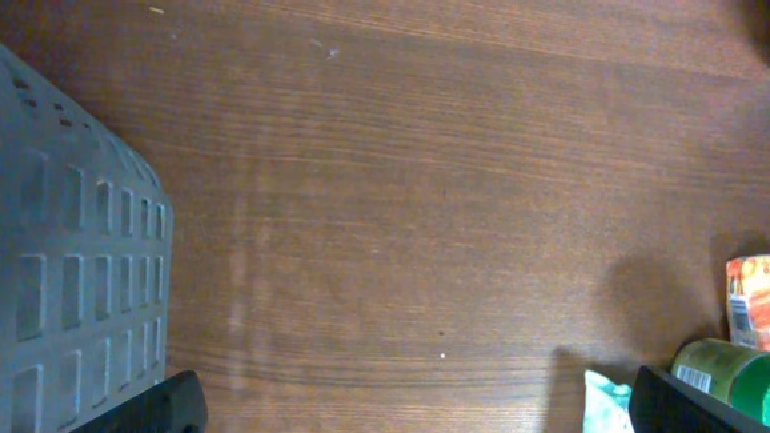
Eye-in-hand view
[request] How much approach distance remains between the fingertips and the grey basket at (x=67, y=293) in millimetres? Answer in a sentence.
[reply] Ignoring sideways offset, the grey basket at (x=67, y=293) is ahead of the fingertips along the tool axis by 75mm.
[request] How far must I translate sideways so my jaws align with the grey basket at (x=67, y=293) in millimetres? Answer in a sentence.
[reply] Measured sideways from the fingers, the position of the grey basket at (x=67, y=293) is 142mm left.
